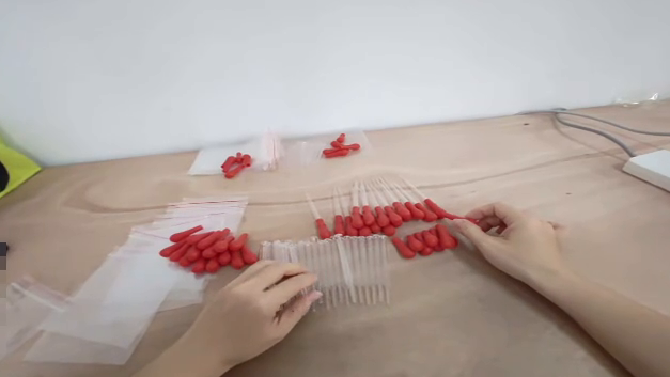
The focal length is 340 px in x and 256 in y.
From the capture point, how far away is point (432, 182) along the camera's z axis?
0.492m

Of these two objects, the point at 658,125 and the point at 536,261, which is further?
the point at 658,125

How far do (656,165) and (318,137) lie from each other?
49.7 cm

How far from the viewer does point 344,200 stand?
0.468 meters

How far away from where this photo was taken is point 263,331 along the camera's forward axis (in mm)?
282

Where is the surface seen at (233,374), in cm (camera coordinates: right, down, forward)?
(-8.2, 19.6, 29.3)

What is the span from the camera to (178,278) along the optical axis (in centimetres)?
38.0

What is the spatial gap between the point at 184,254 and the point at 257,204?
0.405 ft

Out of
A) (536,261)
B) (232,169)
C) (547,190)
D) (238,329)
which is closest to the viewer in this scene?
(238,329)

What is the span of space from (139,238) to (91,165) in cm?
31.4

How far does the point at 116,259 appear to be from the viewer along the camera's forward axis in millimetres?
413

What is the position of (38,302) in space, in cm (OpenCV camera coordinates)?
(-31.0, 15.7, 37.1)

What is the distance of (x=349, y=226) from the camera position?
41.3 centimetres

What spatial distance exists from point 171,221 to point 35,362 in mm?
204

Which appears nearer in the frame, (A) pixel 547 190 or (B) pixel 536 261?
(B) pixel 536 261

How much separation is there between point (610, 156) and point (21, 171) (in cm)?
98.9

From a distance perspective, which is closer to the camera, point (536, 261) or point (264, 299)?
point (264, 299)

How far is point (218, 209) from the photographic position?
1.554 feet

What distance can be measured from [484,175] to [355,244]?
9.81 inches

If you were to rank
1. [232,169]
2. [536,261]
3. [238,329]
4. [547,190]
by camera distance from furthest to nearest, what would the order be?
[232,169] → [547,190] → [536,261] → [238,329]

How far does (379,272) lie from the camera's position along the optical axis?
1.196ft

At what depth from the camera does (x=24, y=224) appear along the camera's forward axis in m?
0.496

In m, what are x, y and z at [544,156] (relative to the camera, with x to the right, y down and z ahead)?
(0.330, -0.069, 0.531)
